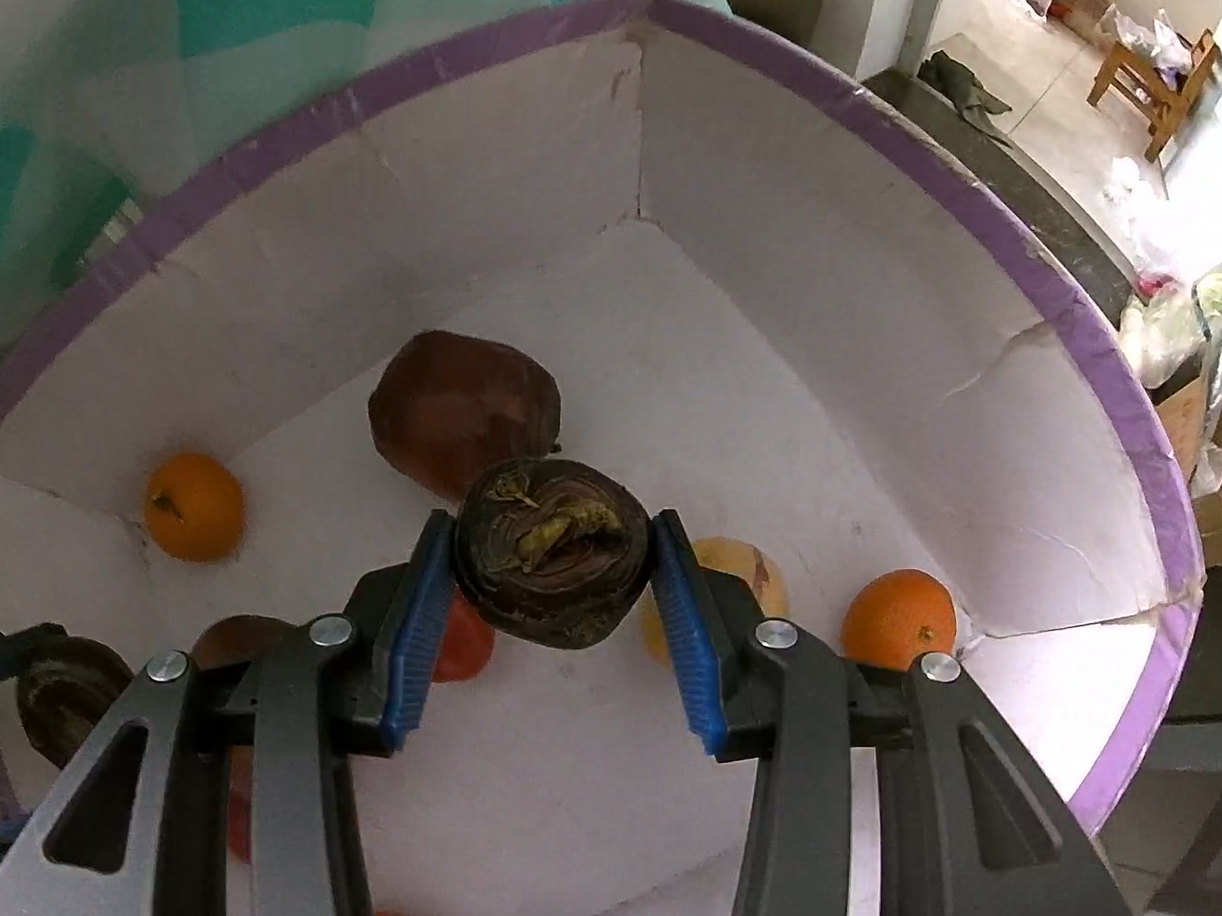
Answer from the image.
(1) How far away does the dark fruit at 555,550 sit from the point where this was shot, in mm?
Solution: 103
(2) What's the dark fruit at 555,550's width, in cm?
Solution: 4.1
